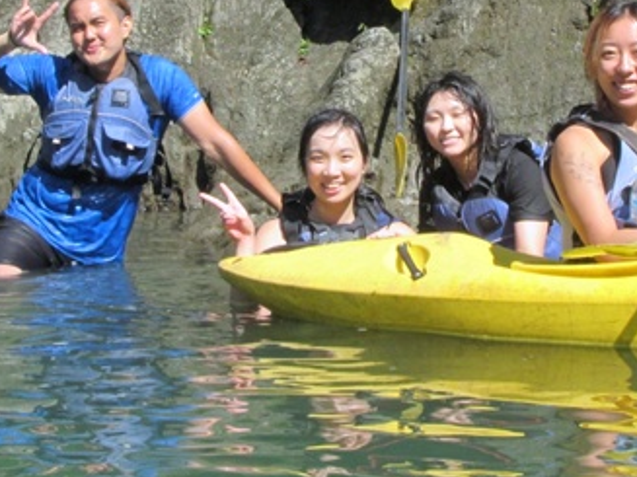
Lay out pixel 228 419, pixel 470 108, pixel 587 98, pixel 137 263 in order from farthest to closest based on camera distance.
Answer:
pixel 587 98 → pixel 137 263 → pixel 470 108 → pixel 228 419

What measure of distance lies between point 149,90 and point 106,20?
0.32 metres

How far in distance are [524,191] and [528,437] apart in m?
1.59

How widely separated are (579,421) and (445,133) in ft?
5.25

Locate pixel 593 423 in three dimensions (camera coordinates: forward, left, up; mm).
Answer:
(3015, -567, -382)

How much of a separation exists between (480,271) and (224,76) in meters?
5.42

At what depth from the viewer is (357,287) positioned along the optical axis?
14.2ft

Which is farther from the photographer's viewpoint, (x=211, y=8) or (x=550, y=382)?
(x=211, y=8)

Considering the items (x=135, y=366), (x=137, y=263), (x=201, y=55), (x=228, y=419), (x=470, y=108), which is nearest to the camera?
(x=228, y=419)

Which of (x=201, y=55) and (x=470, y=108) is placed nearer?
(x=470, y=108)

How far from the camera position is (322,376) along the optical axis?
3.67 m

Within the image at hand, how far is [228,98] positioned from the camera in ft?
29.7

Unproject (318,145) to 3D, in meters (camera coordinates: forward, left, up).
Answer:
(4.65, 0.00, 0.30)

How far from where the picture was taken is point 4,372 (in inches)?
145

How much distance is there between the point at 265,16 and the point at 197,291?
4552 mm

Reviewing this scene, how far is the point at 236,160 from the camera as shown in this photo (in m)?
5.22

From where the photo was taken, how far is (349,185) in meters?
4.74

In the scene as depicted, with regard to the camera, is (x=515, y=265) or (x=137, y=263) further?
(x=137, y=263)

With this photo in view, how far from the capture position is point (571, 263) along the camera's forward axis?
392cm

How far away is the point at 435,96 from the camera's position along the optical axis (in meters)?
4.46

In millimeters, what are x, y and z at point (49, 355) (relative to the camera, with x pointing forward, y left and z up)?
(3923, 695, -299)

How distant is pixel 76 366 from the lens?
3.76 meters

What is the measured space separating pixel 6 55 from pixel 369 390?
254cm
